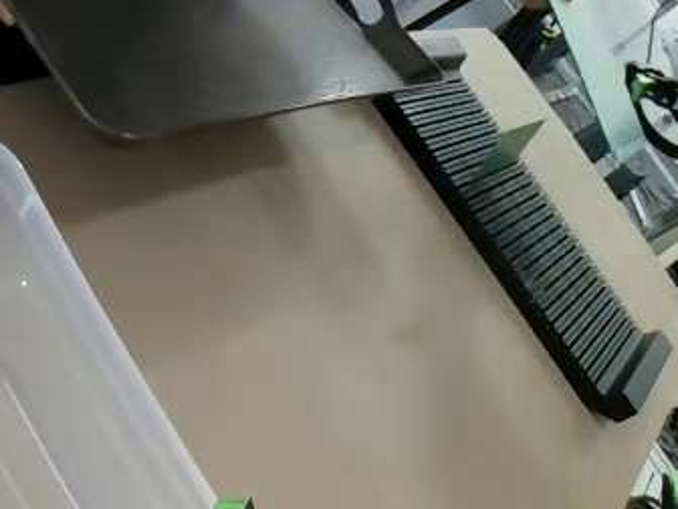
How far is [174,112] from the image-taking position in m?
0.475

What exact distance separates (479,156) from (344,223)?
0.251 metres

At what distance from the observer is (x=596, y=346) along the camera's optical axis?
0.765 meters

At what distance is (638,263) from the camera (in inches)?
39.20

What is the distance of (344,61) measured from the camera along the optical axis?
2.128 feet

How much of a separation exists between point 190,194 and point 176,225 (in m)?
0.033

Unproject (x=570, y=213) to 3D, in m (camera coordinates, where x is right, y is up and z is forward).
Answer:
(0.303, 0.057, 0.932)

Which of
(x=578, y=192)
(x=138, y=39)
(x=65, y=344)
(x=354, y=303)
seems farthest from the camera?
(x=578, y=192)

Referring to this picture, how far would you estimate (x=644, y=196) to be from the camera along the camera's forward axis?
310.9 cm

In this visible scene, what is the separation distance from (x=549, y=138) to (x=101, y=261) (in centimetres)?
74.5

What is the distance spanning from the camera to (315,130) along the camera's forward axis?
697 millimetres

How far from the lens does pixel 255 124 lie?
0.646 meters

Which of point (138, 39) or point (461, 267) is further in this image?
point (461, 267)

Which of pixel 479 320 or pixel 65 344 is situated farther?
pixel 479 320

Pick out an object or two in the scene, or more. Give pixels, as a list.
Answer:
- held PCB [588,53]

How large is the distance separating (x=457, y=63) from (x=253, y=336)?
0.532 metres

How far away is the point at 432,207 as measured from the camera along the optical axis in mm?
751

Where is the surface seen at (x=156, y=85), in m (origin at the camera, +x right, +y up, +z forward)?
(-0.126, 0.114, 0.481)
